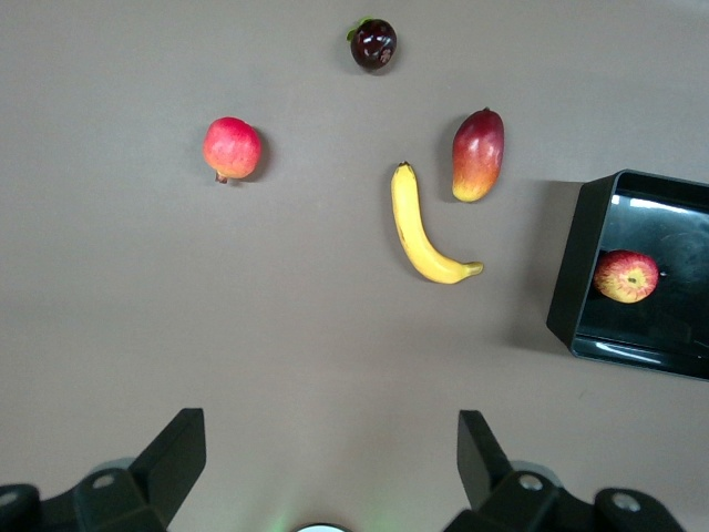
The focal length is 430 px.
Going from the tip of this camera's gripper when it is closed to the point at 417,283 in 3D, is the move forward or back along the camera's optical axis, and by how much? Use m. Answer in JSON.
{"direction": "forward", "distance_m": 0.479}

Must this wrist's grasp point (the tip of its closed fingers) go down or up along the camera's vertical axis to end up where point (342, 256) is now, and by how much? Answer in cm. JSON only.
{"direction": "up", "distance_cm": 8.3}

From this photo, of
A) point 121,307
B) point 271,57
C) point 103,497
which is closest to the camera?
point 103,497

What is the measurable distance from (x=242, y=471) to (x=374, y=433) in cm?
22.8

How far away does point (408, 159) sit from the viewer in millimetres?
616

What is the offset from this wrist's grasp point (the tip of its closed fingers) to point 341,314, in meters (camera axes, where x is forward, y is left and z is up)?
(0.489, 0.014, -0.004)

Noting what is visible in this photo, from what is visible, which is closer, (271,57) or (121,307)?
(271,57)

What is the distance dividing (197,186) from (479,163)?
1.314 feet

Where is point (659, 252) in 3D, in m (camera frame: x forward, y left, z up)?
(0.626, -0.444, 0.027)

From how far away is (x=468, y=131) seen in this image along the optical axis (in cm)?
56.1

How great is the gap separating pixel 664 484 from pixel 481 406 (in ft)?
1.067

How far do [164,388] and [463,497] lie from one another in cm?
51.4

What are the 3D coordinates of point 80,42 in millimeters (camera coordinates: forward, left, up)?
(602, 393, 322)

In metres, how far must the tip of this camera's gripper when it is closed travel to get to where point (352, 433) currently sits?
0.555

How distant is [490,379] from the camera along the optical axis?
0.663 metres

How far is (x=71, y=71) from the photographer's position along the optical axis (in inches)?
23.93

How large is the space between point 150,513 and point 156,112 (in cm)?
64.7

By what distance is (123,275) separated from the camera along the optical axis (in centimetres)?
65.3

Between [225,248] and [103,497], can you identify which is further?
[225,248]

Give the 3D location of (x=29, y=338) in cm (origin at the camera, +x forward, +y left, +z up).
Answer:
(67.2, 51.9, -10.7)

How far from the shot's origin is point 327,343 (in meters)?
0.661

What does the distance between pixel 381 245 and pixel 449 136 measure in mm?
182

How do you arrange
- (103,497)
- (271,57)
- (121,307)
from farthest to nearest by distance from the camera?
(121,307) > (271,57) > (103,497)

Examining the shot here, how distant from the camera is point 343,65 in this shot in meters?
0.599

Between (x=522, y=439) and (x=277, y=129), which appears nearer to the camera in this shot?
(x=277, y=129)

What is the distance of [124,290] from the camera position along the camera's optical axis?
657 millimetres

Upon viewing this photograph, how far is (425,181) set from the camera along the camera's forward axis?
0.620 m
